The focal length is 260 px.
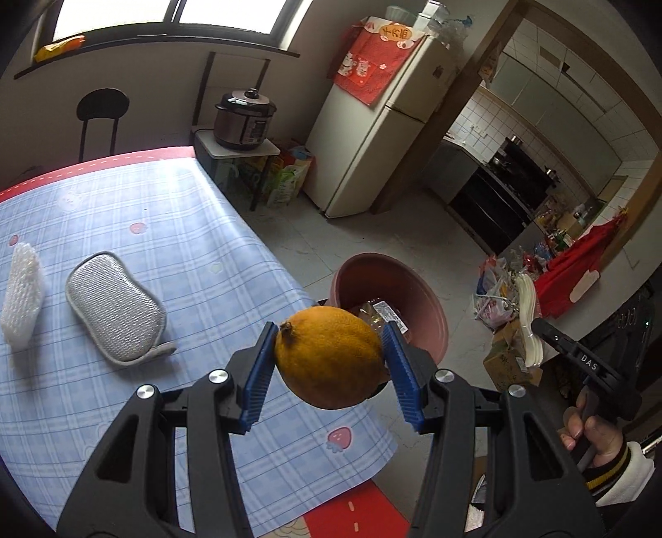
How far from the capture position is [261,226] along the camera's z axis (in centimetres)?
142.8

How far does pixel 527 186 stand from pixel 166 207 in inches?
139.26

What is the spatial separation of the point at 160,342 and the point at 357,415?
0.224 meters

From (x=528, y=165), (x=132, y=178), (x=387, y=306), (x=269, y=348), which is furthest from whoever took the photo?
(x=528, y=165)

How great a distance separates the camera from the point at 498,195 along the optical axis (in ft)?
7.940

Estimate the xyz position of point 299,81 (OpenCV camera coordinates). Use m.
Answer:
(-0.198, -1.158, 1.291)

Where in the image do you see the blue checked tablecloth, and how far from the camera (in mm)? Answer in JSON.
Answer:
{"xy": [186, 231], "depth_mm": 322}

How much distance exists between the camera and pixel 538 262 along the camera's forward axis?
1.865 meters

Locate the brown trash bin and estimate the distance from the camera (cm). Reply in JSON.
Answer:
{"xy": [417, 285], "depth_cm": 53.4}

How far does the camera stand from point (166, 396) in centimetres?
6.4

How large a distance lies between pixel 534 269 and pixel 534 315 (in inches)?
95.40

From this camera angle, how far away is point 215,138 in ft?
3.423

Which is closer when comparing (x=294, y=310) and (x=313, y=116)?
(x=294, y=310)

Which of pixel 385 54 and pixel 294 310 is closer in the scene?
pixel 294 310

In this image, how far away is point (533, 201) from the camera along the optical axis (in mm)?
2397

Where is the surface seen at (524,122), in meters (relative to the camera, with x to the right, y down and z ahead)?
(2.423, -1.790, 2.104)

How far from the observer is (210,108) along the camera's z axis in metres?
1.080

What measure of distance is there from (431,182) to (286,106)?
2217 mm

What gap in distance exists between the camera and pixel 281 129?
155.1 centimetres

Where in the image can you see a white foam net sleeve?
(21,297)
